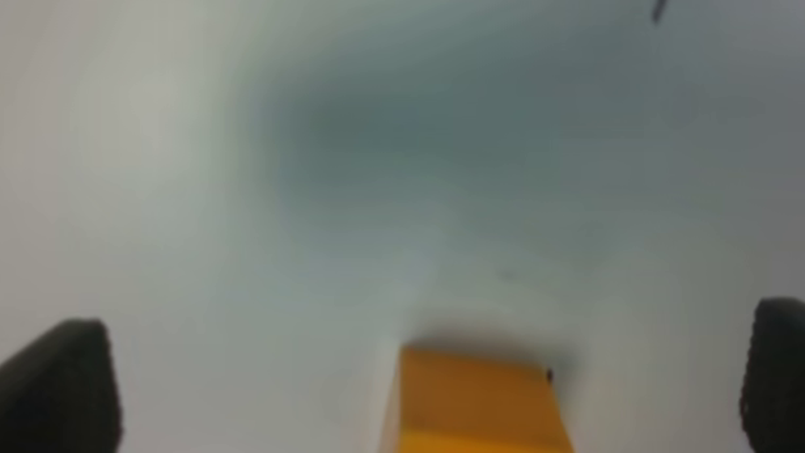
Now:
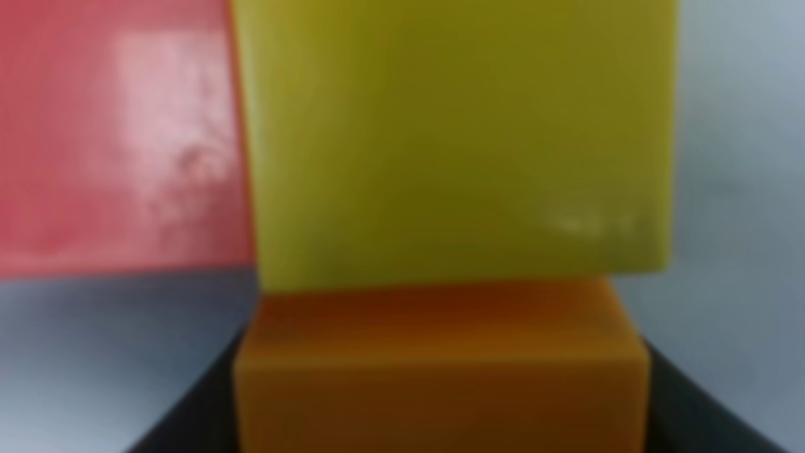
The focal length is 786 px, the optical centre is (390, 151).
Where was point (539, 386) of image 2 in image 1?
out of view
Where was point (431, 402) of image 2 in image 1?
out of view
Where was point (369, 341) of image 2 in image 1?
out of view
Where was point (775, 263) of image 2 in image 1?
out of view
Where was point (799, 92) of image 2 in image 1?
out of view
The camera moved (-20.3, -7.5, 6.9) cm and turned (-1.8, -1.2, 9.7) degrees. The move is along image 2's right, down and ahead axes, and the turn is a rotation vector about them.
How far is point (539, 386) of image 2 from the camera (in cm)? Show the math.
In image 1: out of view, so can't triangulate
Depth by eye ≈ 8.4 cm
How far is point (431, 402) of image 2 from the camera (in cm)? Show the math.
In image 1: out of view, so can't triangulate
Depth by eye ≈ 8.5 cm
